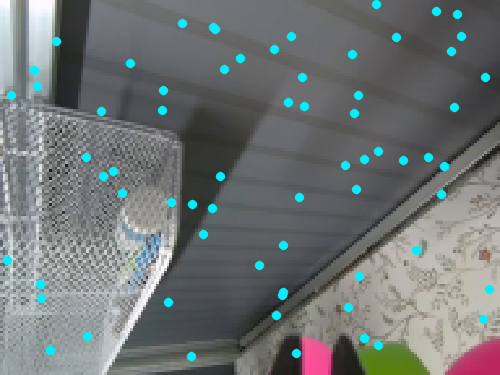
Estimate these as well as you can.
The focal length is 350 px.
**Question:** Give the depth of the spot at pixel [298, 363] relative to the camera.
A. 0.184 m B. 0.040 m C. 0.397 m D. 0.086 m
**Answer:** D

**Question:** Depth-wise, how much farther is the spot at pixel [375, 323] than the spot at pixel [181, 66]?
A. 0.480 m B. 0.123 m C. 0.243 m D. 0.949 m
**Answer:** C

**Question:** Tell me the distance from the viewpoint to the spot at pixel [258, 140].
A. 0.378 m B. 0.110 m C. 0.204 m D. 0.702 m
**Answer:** A

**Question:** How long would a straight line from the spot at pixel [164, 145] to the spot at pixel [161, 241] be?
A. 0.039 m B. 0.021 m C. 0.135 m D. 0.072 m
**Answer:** D

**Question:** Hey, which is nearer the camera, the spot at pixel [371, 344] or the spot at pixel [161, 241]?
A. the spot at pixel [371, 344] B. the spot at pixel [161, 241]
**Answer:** B

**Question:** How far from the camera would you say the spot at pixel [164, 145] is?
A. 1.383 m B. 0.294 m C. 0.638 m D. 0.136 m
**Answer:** B

